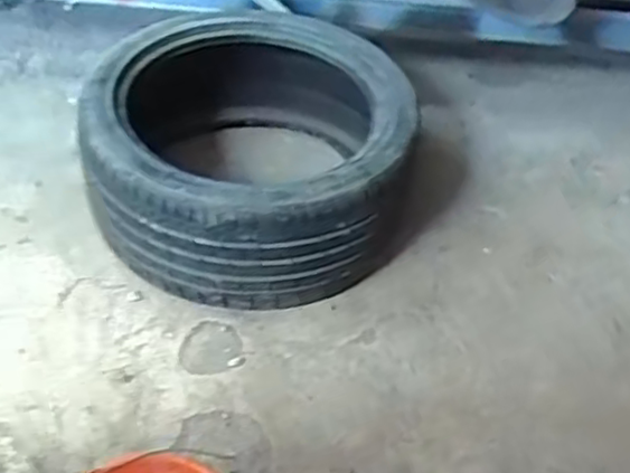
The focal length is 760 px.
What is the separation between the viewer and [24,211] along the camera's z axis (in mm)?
1478

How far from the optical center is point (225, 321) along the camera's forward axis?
1333 millimetres

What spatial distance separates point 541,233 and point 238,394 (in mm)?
725

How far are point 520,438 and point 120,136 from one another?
0.81 meters

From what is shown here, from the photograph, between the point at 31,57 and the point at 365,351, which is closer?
the point at 365,351

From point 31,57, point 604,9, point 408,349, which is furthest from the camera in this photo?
point 31,57

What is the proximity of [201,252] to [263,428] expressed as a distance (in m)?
0.30

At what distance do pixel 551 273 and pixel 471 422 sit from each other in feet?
1.20

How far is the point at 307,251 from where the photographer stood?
1251 millimetres

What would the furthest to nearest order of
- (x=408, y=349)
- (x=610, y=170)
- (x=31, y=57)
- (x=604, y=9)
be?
(x=31, y=57), (x=610, y=170), (x=604, y=9), (x=408, y=349)

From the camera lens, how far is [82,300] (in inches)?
52.02

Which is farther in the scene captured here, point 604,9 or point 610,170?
point 610,170

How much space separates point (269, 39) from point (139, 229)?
522 millimetres

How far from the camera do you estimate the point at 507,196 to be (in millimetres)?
1579

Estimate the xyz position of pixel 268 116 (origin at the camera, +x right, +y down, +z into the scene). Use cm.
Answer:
(-10.5, -26.8, 169.8)

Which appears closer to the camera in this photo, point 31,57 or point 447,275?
point 447,275

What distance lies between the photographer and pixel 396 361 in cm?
126.7

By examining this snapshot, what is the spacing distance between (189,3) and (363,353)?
2.607 feet

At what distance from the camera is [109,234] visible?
1332 mm

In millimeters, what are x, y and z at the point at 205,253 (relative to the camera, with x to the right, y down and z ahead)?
(-178, 27, 1228)

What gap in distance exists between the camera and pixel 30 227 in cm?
146.7

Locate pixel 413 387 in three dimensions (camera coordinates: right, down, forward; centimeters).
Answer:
(16.3, 25.0, 124.9)

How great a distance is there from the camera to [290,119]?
66.12 inches
